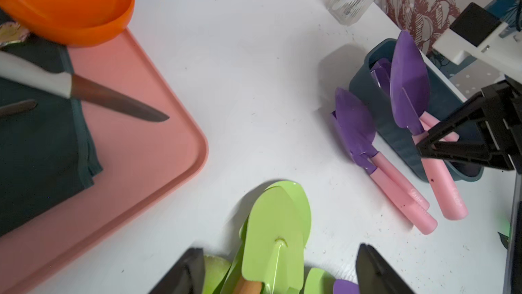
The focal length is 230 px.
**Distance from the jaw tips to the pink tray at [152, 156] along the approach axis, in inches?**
about 5.6 inches

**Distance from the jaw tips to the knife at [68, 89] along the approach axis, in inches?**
about 6.3 inches

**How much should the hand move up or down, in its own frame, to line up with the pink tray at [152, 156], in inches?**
down by 2.0 inches

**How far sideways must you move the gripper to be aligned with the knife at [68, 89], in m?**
left by 0.216 meters

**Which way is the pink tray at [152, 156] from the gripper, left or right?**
left

